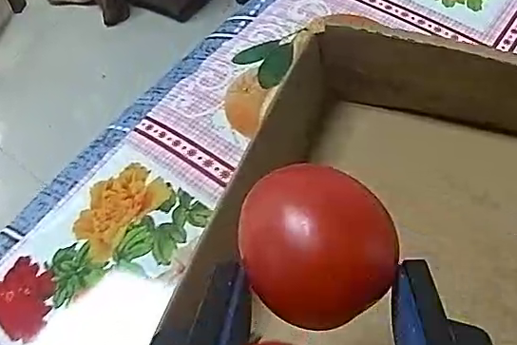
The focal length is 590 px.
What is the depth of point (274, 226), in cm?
11.0
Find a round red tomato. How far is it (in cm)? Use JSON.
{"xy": [318, 247], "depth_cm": 10.7}
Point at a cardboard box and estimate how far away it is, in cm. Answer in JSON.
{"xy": [477, 143], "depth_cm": 22.9}
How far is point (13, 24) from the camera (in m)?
1.636
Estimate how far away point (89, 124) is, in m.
1.361
